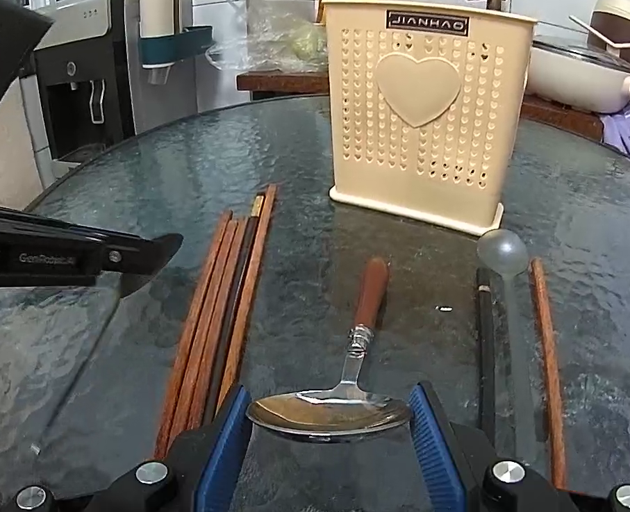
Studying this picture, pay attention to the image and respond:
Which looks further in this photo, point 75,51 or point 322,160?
point 75,51

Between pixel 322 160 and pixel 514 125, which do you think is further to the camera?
pixel 322 160

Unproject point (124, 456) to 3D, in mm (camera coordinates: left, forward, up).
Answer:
(80, 151, -82)

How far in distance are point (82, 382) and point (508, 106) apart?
0.941 ft

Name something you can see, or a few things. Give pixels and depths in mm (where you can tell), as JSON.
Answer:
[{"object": "clear spoon", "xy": [503, 249]}, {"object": "wood-handled spoon", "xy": [334, 413], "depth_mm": 112}, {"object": "black chopstick", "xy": [486, 340], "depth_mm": 198}, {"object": "cream holder", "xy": [424, 118], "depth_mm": 266}, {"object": "single brown chopstick", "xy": [549, 355], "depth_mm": 184}]

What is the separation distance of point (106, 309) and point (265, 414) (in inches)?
6.46

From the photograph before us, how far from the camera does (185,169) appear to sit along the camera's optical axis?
414 millimetres

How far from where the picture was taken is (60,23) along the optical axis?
0.732m

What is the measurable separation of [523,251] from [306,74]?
0.758 meters

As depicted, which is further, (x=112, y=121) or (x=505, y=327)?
(x=112, y=121)

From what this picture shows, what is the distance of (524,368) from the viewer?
0.183 meters

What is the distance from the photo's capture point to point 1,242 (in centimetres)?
10.9

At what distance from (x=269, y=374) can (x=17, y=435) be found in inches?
5.17

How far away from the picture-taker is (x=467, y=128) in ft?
0.839

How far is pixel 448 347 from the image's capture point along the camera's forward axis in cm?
20.2

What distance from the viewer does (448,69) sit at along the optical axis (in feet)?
0.786

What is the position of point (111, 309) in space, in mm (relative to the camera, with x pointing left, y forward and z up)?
(121, 233, -30)

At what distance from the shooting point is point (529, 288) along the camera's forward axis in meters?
0.234
